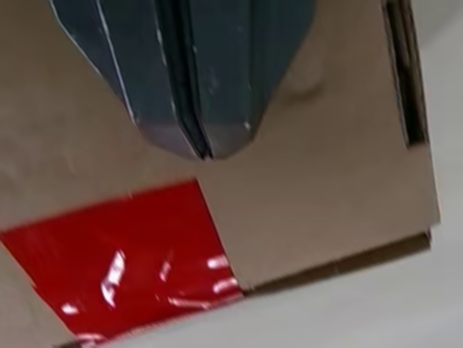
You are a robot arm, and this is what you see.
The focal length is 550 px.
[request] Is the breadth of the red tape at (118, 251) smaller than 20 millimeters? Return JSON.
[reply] {"value": false}
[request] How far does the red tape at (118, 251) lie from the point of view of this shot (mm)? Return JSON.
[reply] {"value_mm": 121}
